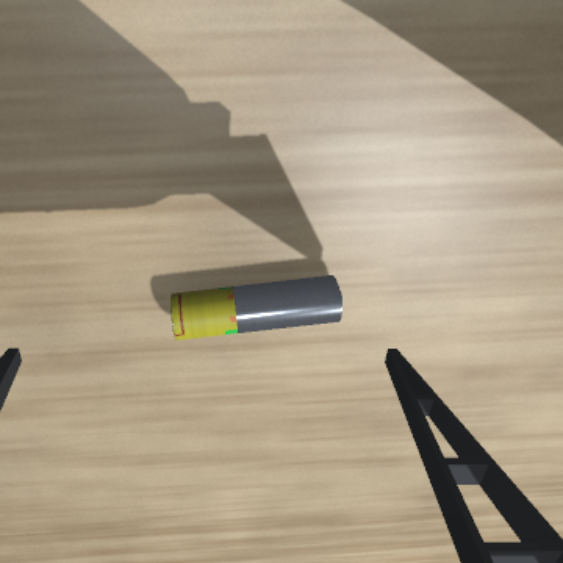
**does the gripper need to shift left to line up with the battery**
No.

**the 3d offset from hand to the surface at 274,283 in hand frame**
Move 0.8 inches to the right, 0.2 inches up and 0.9 inches forward.

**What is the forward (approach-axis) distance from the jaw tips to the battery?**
0.6 inches more.

